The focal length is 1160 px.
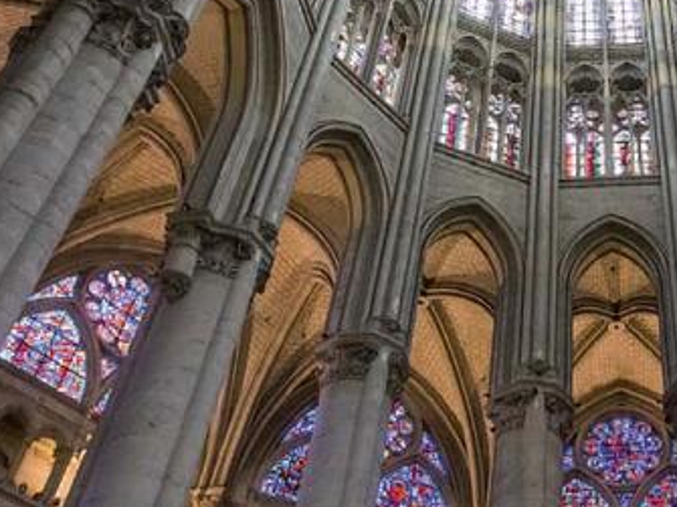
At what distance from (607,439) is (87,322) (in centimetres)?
883

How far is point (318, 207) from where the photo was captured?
16.8m

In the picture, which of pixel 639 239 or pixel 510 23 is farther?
pixel 510 23

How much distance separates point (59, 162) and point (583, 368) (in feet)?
42.1

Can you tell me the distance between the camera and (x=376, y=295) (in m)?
14.2

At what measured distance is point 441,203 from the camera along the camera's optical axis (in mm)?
16211

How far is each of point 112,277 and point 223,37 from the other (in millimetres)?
6126

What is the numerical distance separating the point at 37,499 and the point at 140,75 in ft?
29.5

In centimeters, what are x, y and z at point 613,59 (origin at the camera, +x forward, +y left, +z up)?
(1883, -456, 325)

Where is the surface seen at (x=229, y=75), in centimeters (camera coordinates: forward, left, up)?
(1453, 126, 215)

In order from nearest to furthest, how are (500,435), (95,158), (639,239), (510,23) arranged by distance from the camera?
(95,158), (500,435), (639,239), (510,23)

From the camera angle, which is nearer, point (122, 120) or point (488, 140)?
point (122, 120)

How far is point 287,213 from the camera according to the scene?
16913 mm

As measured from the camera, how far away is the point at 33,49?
9.63 m

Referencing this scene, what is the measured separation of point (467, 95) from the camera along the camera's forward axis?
1816cm

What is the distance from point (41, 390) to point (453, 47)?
316 inches

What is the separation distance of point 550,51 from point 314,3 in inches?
191

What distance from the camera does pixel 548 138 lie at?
1741 cm

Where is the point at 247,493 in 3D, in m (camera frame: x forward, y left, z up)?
(18.98, 1.37, -3.82)

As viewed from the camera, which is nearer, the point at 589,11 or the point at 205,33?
the point at 205,33

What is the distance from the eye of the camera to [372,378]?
43.0ft

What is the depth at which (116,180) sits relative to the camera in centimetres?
1811

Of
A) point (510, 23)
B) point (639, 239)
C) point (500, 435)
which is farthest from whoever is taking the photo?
point (510, 23)
